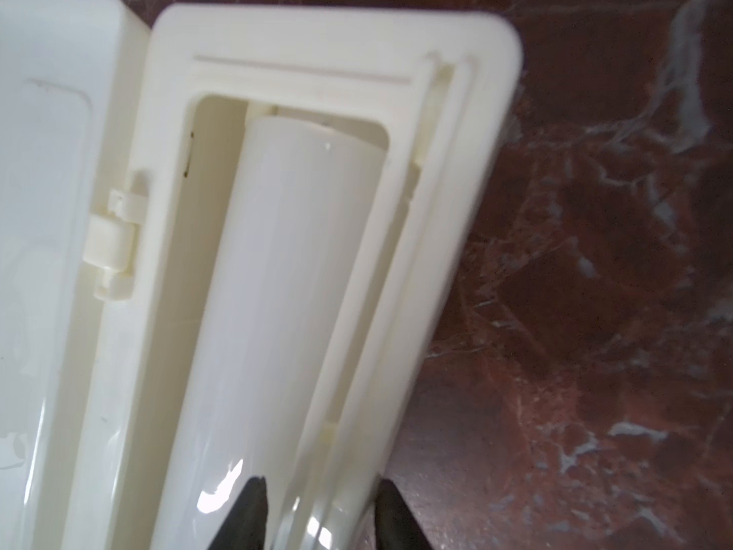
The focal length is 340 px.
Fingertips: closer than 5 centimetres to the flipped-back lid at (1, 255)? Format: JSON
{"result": false}
